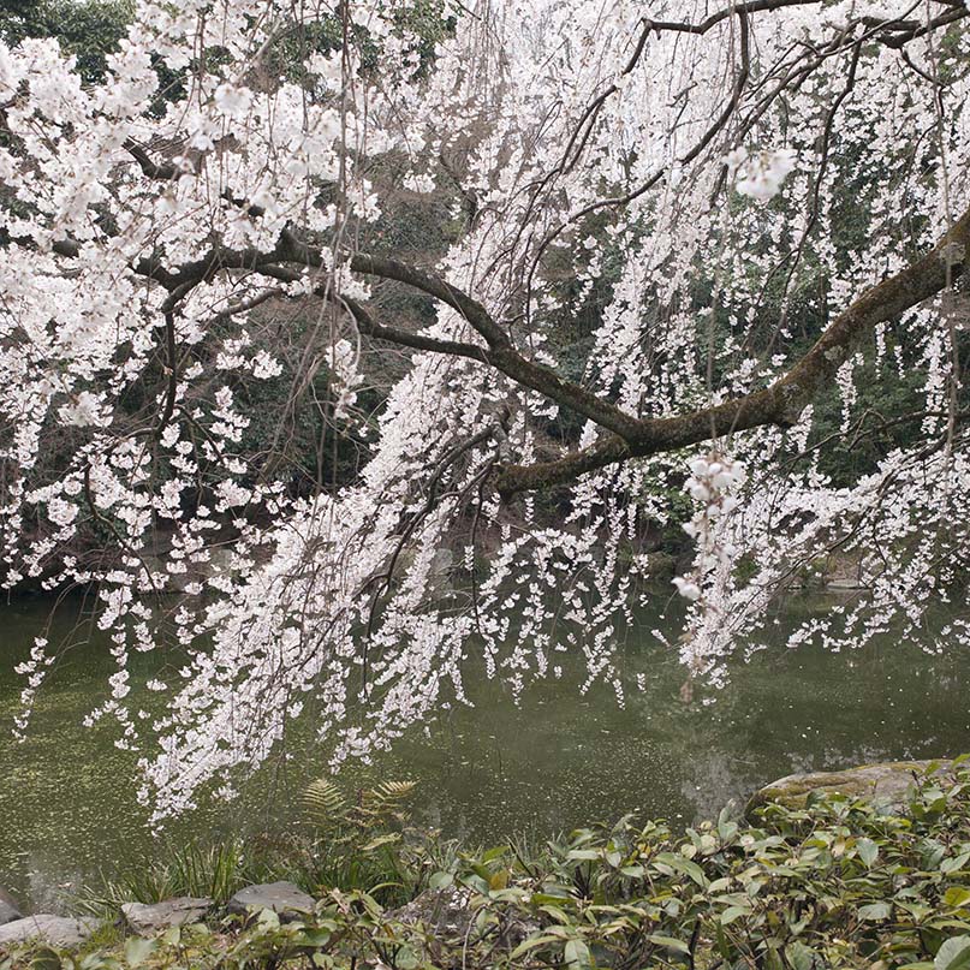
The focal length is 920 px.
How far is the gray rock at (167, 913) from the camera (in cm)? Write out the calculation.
Opposite edges: (122, 914), (212, 905)
Real size ≈ 31.0 cm
Size in the image = √((212 - 122)² + (914 - 905)²) = 90 px
Distance = focal length × real size / size in the image = 920 × 31.0 / 90 = 316.9 cm
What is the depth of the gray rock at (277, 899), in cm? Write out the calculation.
Opposite edges: (228, 903), (315, 903)
Real size ≈ 29.2 cm
Size in the image = 315 - 228 = 87 px
Distance = focal length × real size / size in the image = 920 × 29.2 / 87 = 308.8 cm
